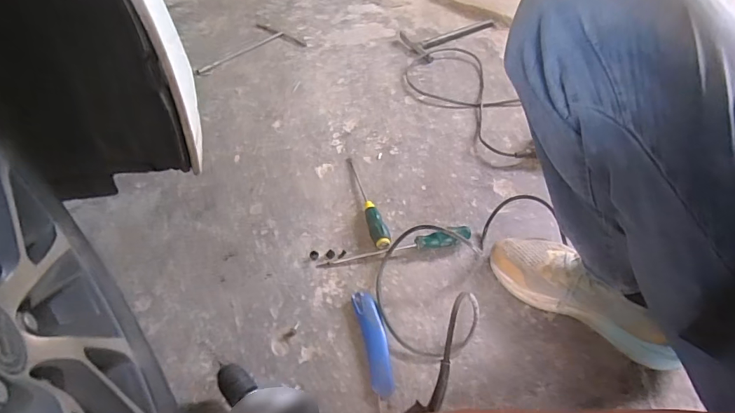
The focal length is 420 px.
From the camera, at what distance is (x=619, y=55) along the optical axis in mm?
324

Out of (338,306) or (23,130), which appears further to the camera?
(338,306)

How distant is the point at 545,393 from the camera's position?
0.577 meters

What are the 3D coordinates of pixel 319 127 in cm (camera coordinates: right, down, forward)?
(-11.0, -18.1, 97.9)

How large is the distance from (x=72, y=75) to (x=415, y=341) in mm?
549

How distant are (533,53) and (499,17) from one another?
3.655 ft

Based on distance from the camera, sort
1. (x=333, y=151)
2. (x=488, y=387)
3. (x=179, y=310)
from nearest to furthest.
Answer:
(x=488, y=387), (x=179, y=310), (x=333, y=151)

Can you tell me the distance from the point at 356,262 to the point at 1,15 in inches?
21.03

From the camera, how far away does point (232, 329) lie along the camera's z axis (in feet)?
2.064

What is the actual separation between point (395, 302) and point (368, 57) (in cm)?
78.7

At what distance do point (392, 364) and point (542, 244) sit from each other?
309 mm

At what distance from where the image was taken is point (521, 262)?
2.166 ft

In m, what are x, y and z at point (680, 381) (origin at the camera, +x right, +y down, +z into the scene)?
(0.436, 0.243, 0.591)

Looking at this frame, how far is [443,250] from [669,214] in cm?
40.0

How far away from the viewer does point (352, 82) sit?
1.117 meters

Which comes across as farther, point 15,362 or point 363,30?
point 363,30

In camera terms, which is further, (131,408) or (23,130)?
(23,130)

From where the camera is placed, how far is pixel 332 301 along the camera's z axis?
0.669 meters

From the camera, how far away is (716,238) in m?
0.336

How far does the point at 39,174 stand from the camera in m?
0.542

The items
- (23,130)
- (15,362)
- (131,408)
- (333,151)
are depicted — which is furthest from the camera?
(333,151)

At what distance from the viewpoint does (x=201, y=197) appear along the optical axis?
81.0 cm

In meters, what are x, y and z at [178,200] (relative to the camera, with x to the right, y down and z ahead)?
(-0.358, -0.012, 0.803)
